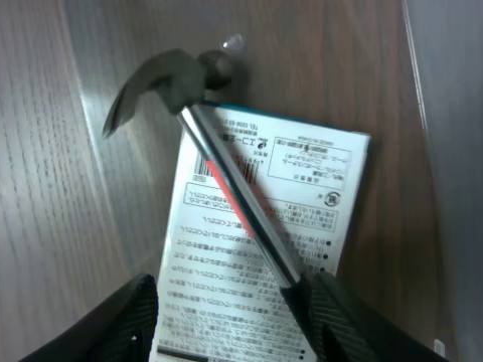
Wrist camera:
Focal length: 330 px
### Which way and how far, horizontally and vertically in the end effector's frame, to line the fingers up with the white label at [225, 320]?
1mm to the left, then 43mm down

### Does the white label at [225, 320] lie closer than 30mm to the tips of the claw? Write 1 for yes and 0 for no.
0

